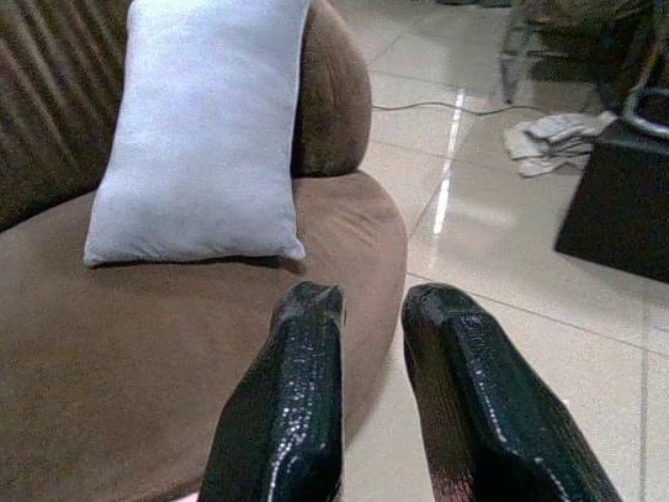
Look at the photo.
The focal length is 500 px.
How much distance separates the camera from the surface at (325, 156) (meters)? Round it. Leave out the unit.
Answer:
0.81
Which has the larger depth value, the surface at (217, 85) or the surface at (307, 292)?
Answer:
surface at (217, 85)
I want to know how far the surface at (279, 43) is from the camera. In meters, please. Round it. Leave out the unit.
Answer:
0.66
How far from the camera would you say the surface at (207, 154) is (meters)? Round it. Leave out the unit.
Answer:
0.60
Determine whether the surface at (351, 242) or the surface at (626, 403) is closer to the camera.
Answer:
surface at (351, 242)
If you measured straight from the surface at (217, 85) to the surface at (207, 154) with a ruler, what would you get (meters)? Round it. Leave out the unit.
Answer:
0.09
Length of the straight line joining the surface at (626, 403) and the surface at (325, 156) (meters)? Round it. Leave out the unit.
Answer:
0.71
